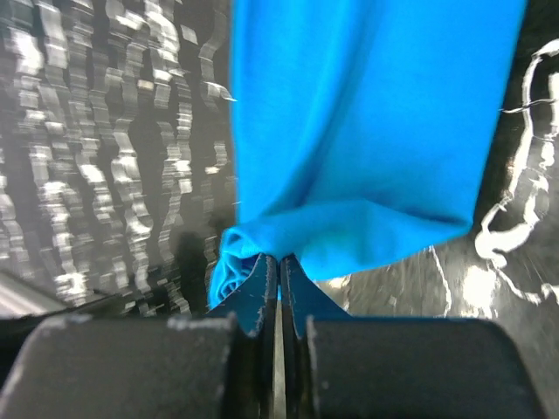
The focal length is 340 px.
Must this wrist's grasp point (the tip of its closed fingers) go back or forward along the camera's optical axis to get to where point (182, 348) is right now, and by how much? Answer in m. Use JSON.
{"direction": "back", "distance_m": 0.117}

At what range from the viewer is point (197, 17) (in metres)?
0.23

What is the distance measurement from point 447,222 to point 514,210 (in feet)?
0.10

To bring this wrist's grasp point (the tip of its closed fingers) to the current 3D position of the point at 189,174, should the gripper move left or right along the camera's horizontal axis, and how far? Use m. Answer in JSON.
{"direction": "left", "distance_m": 0.073}

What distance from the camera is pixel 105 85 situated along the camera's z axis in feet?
0.98

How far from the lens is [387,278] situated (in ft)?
0.69

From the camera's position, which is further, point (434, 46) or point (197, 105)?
point (197, 105)

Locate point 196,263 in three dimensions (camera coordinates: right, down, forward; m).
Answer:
(-0.075, 0.043, 0.296)

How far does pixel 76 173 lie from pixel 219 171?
19.6 cm

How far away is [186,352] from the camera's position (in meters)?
0.03

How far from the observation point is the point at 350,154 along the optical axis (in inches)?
7.61

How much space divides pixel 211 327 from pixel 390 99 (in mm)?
171

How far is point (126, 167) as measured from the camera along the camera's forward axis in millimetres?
311

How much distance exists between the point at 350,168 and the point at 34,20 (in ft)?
1.13

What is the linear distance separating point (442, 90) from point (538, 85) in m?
0.04

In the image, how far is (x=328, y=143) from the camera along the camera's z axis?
197 millimetres

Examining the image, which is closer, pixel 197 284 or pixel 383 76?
pixel 383 76

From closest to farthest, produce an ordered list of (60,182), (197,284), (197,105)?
(197,105)
(197,284)
(60,182)

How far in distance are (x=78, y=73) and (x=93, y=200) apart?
122 mm

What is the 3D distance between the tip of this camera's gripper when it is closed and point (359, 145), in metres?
0.08

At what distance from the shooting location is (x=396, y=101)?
0.17m

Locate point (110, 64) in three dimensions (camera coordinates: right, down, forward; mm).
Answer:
(-147, -127, 288)

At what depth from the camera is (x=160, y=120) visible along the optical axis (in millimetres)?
275

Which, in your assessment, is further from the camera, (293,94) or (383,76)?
(293,94)

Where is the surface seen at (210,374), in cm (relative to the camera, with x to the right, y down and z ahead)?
(-0.7, 1.5, 3.1)

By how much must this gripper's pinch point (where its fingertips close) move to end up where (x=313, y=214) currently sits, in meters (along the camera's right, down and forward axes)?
(0.017, -0.019, 0.027)

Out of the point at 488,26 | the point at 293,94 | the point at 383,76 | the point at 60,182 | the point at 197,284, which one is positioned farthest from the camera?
the point at 60,182
